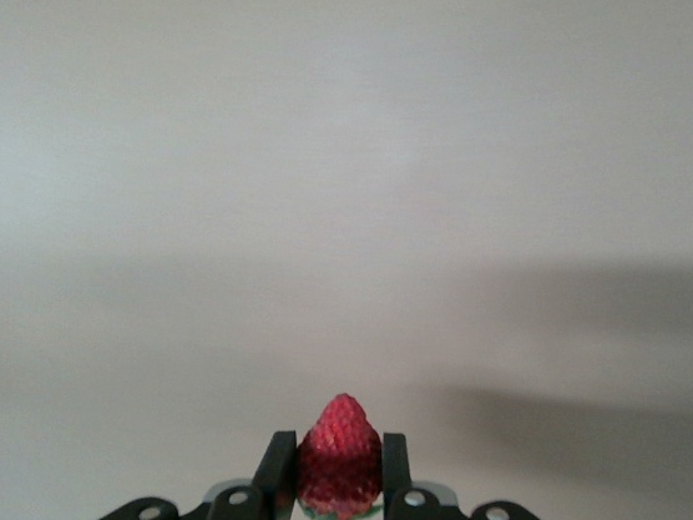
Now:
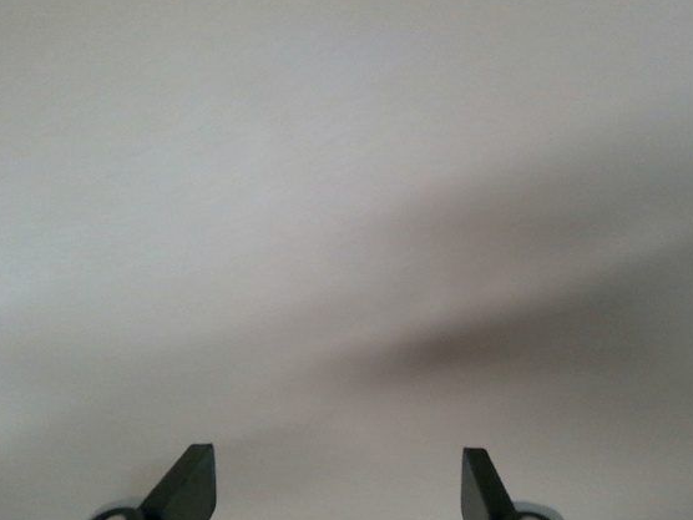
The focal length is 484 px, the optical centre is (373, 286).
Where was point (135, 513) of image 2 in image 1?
on the gripper
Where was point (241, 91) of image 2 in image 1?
[397, 100]
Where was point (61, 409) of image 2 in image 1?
[122, 332]
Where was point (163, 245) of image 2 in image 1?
[268, 220]
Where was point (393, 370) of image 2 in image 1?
[441, 428]
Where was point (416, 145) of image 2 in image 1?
[556, 216]
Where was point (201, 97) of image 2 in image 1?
[356, 93]
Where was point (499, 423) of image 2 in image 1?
out of view
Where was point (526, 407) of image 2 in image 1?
out of view
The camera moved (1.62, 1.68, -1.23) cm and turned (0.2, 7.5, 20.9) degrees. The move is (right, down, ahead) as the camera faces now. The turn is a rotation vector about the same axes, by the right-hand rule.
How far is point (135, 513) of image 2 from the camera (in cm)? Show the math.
Match in image 1: it moves with the camera, so can't triangulate
Depth by eye ≈ 11.3 cm
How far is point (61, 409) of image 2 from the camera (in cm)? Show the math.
Match in image 1: (122, 332)
Lens distortion: small
Without the rotation = (122, 332) rotated by (-0.2, -7.5, -20.9) degrees = (74, 443)
Shift in y = 443 - 409 = 34 px
Pixels from centre = 443 - 286 = 157 px
Depth = (focal length × move down - pixels from centre × move ahead) / shift = (484 × 1.68 - 157 × (-1.23)) / 34 = (813.12 - (-193.11)) / 34 = 1006.23 / 34 = 29.6 cm
